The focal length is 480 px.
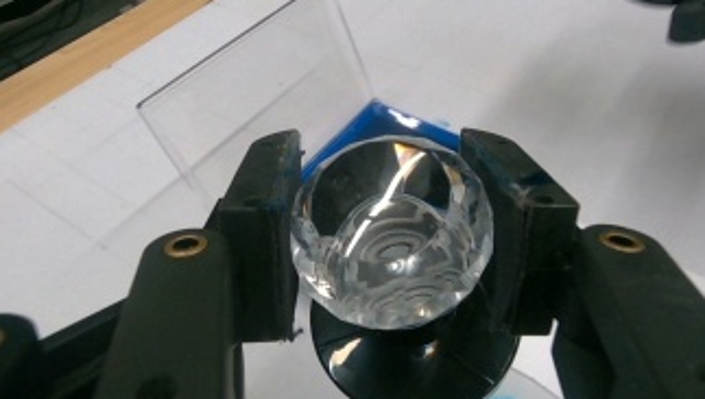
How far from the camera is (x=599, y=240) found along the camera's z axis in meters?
0.077

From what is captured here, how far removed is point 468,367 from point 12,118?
0.430 metres

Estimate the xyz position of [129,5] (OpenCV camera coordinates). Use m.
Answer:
(-0.841, -0.734, 1.790)

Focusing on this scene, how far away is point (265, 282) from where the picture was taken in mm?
83

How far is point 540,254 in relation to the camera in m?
0.082

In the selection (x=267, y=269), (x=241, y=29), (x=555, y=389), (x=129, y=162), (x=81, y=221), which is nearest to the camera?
(x=267, y=269)

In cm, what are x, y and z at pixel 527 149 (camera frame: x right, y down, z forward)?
(11.4, -3.3, 30.9)

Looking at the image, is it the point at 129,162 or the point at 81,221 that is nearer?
the point at 81,221

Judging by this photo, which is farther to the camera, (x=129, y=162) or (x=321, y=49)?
(x=129, y=162)

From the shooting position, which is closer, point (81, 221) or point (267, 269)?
point (267, 269)

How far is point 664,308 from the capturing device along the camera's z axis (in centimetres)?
6.2

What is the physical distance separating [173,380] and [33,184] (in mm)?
323

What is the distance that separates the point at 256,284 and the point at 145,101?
0.161m

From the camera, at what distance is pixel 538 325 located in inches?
3.49

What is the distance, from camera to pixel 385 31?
1.337 ft

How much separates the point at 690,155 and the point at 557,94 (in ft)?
0.307

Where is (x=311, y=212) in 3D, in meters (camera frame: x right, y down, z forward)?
(-0.008, 0.002, 0.089)

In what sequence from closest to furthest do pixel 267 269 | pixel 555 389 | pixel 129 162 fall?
pixel 267 269
pixel 555 389
pixel 129 162

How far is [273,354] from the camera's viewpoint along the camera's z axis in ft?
0.750

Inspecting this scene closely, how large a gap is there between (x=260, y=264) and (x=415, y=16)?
38.7 cm

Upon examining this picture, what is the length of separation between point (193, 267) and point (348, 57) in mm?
254

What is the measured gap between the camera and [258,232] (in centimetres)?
8.0

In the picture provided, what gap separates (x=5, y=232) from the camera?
287mm
